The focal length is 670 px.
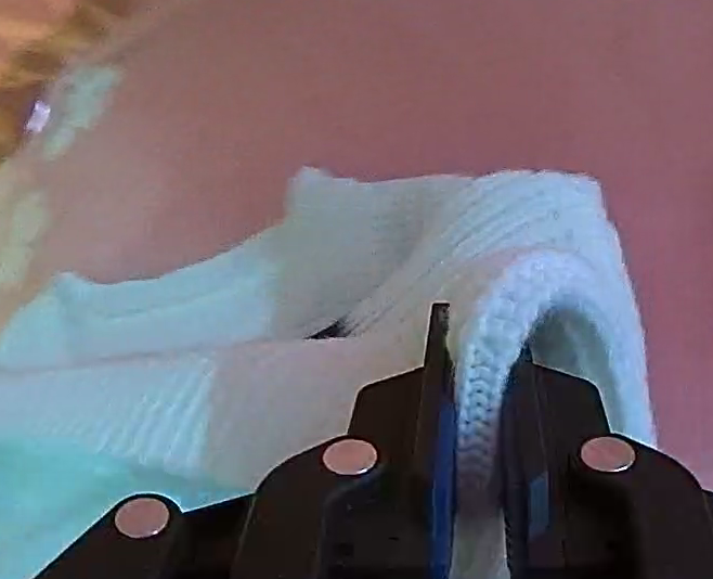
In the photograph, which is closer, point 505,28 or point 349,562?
point 349,562

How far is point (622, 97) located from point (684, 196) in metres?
0.05

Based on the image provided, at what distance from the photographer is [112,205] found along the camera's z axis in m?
0.39

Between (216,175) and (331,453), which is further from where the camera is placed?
(216,175)

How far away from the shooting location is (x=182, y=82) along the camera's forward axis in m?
0.40

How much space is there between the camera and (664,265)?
17.0 centimetres

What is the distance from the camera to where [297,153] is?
294 mm

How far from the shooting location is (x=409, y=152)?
25.1cm

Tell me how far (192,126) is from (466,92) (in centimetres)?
18.4

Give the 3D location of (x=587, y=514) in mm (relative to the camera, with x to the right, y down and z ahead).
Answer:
(27, 29, 77)

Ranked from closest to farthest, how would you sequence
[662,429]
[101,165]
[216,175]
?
[662,429]
[216,175]
[101,165]

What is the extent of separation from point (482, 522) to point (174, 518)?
0.05 metres

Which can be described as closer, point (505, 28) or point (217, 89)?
point (505, 28)

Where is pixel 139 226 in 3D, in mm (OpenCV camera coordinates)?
(-121, -31, 358)

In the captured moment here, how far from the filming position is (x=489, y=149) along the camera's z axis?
228 millimetres

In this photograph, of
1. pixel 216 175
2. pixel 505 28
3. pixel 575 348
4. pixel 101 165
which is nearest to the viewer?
pixel 575 348

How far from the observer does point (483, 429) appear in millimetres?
101

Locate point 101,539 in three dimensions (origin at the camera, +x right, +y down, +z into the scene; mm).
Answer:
(-31, 31, 74)

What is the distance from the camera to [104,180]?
0.41m

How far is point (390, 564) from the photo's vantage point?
7.4 centimetres

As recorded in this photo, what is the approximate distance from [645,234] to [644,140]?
0.03m

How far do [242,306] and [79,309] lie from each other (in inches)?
4.83

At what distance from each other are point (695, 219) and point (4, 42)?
0.56 m
